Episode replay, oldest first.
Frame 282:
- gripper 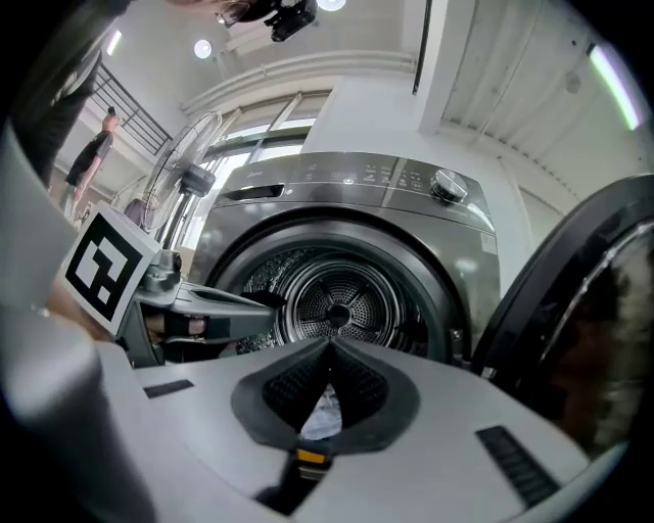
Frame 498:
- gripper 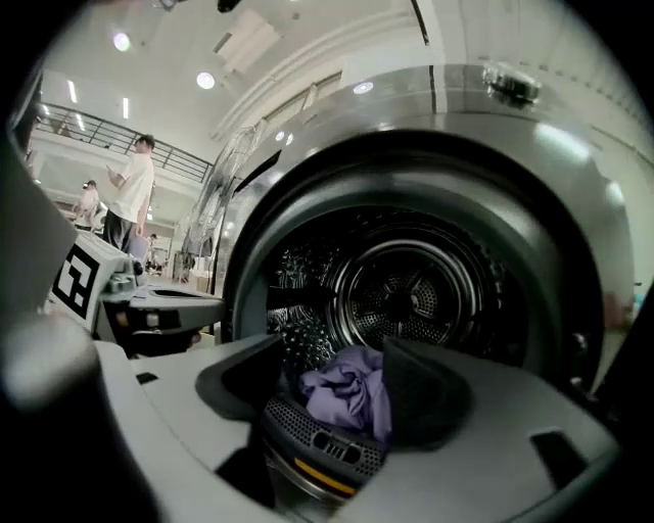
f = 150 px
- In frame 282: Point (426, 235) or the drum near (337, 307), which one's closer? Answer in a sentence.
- Point (426, 235) is the nearer one.
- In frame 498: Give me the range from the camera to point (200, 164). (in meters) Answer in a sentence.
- Point (200, 164) sits about 3.451m away.
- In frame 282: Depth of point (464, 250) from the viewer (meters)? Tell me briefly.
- 0.187m from the camera.
